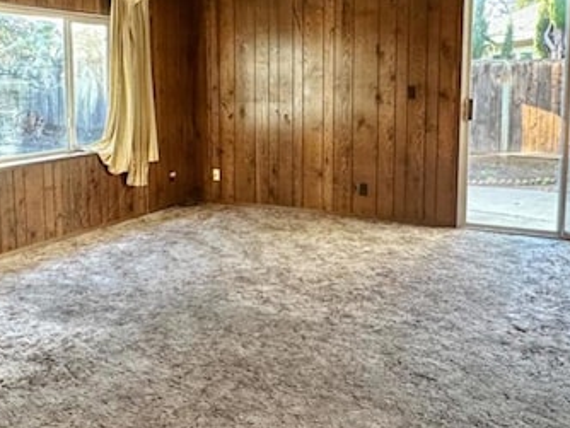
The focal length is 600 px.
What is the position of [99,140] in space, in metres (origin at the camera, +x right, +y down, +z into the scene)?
(-1.66, -0.65, 5.21)

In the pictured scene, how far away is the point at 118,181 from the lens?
549cm

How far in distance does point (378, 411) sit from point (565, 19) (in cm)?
375

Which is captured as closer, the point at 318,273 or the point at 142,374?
the point at 142,374

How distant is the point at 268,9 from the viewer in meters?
5.87

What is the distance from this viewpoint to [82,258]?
4395 millimetres

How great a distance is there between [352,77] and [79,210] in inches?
109

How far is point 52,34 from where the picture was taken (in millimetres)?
4606

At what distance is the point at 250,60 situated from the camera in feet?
20.0

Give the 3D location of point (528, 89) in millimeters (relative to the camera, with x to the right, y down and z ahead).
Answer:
(1925, -1021, 5122)

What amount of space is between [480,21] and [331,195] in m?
2.01

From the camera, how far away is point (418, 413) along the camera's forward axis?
254 centimetres

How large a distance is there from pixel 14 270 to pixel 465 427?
3.01 m

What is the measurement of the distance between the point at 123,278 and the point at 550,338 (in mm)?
2460

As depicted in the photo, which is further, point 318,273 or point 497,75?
point 497,75

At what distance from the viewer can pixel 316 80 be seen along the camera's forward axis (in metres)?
5.80

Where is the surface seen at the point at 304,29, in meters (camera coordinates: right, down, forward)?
(0.19, -1.78, 5.75)

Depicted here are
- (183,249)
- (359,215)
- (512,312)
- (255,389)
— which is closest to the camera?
(255,389)

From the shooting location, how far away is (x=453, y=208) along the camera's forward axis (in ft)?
18.0

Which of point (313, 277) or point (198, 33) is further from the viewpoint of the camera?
point (198, 33)

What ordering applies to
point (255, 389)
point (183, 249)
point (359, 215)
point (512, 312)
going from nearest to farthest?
1. point (255, 389)
2. point (512, 312)
3. point (183, 249)
4. point (359, 215)

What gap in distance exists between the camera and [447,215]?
5.51m

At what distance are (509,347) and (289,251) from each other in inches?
74.7
